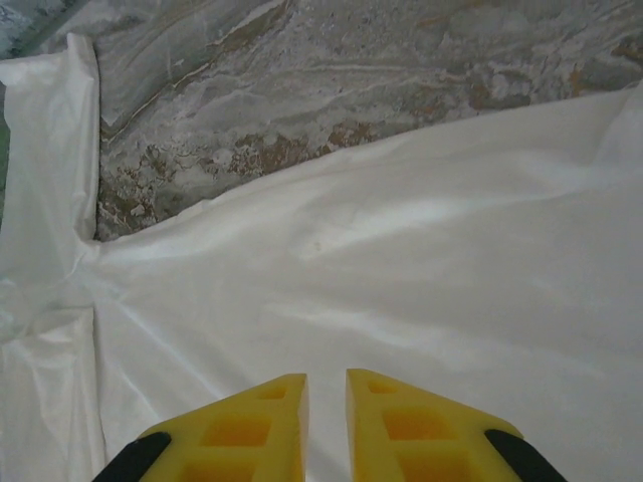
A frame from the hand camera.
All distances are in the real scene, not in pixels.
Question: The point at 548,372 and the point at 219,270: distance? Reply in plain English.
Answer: The Euclidean distance from the point at 548,372 to the point at 219,270 measures 18.8 cm.

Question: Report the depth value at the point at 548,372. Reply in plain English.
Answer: In camera coordinates, the point at 548,372 has a depth of 15.9 cm.

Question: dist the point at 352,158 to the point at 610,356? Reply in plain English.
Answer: The actual distance between the point at 352,158 and the point at 610,356 is close to 14.3 cm.

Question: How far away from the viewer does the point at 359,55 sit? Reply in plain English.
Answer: The point at 359,55 sits 21.0 cm from the camera.

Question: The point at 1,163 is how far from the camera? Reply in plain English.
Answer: Measured from the camera, the point at 1,163 is 42.4 cm away.

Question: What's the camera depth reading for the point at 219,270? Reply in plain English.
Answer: The camera is separated from the point at 219,270 by 25.3 cm.

